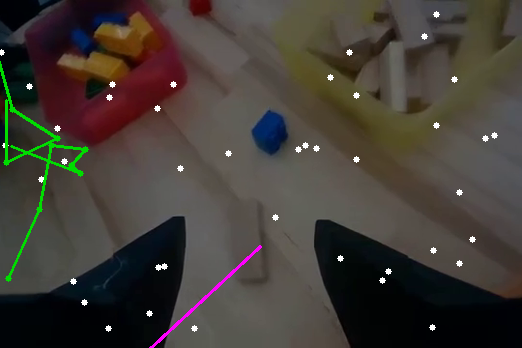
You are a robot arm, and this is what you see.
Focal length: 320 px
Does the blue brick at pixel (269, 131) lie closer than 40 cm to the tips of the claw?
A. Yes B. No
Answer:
A. Yes
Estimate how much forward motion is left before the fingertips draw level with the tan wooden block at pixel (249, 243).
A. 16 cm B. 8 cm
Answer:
A. 16 cm
